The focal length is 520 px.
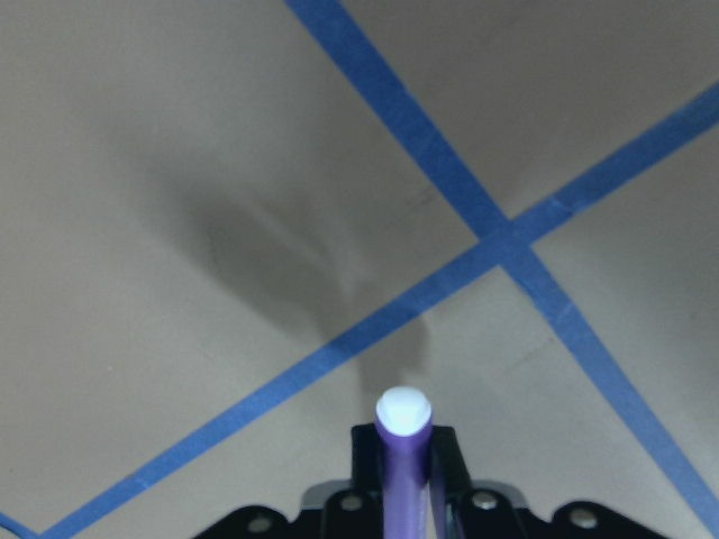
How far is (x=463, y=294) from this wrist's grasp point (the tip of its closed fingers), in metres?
0.054

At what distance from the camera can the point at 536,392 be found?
0.179m

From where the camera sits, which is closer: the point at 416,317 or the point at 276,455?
the point at 416,317

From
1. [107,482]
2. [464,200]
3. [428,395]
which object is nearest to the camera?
[464,200]

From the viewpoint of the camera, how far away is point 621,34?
12.4 centimetres

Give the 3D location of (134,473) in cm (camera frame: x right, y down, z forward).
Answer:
(-9.1, 8.0, 20.7)

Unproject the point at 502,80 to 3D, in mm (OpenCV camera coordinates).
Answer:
(35, -48, 131)

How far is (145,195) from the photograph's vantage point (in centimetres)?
15.0

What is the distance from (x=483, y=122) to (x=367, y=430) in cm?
9.1

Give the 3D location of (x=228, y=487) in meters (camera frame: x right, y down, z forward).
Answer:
(-0.054, 0.087, 0.209)

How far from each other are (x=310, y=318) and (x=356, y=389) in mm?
33

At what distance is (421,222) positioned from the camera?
15.1 centimetres

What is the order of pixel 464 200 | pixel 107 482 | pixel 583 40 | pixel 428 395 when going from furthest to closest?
pixel 107 482 → pixel 428 395 → pixel 464 200 → pixel 583 40

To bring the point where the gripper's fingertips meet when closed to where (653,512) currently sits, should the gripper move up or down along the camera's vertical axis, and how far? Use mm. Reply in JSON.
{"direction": "down", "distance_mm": 39}

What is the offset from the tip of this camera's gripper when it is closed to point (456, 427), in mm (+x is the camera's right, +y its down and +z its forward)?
(22, -1, 29)

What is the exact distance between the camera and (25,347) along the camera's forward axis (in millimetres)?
179

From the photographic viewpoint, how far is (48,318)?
173 mm

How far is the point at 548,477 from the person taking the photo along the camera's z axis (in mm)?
200

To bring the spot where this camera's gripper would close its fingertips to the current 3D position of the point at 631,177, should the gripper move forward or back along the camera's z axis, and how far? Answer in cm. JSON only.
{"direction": "back", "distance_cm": 1.9}

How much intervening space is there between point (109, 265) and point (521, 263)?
0.126 meters

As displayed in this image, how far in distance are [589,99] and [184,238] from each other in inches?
4.66

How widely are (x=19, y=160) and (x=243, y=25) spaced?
0.250 ft

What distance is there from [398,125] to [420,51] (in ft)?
0.062

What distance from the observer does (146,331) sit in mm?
174

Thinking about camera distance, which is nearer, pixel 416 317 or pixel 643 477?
pixel 416 317

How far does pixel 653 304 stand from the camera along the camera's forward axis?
0.527ft

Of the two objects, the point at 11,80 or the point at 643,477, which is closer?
the point at 11,80
